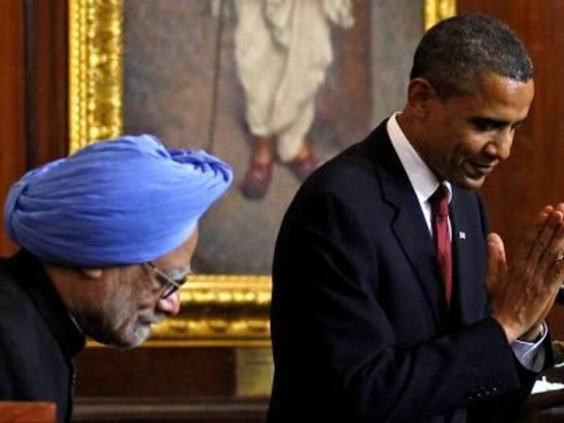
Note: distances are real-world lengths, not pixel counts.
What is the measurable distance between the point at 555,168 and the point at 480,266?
11.5 ft

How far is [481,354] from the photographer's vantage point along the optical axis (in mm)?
4736

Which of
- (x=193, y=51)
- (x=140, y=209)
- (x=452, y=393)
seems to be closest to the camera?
(x=140, y=209)

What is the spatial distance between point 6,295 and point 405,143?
49.0 inches

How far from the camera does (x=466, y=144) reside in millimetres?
4848

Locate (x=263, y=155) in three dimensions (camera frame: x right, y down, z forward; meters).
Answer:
(-0.06, -0.19, 8.03)

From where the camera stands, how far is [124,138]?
159 inches

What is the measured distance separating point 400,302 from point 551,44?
12.9ft

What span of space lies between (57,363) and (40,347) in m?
0.07

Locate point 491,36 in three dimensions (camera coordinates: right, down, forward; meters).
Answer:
(0.42, -0.35, 4.94)

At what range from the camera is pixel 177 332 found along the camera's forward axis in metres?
7.84

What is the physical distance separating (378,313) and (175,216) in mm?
717

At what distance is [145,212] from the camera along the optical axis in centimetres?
400

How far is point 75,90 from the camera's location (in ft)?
25.0

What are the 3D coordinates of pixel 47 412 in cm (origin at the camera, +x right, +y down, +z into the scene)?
(-29, 25, 306)

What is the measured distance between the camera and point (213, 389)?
26.1 ft

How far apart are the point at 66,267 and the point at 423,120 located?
1.11 m

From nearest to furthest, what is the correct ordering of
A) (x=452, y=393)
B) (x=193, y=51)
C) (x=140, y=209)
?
1. (x=140, y=209)
2. (x=452, y=393)
3. (x=193, y=51)

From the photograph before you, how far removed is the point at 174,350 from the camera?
7880 millimetres

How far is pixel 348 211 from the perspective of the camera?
478 centimetres

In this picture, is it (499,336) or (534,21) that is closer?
(499,336)

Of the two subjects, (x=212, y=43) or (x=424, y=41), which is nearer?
(x=424, y=41)

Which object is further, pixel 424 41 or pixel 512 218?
pixel 512 218
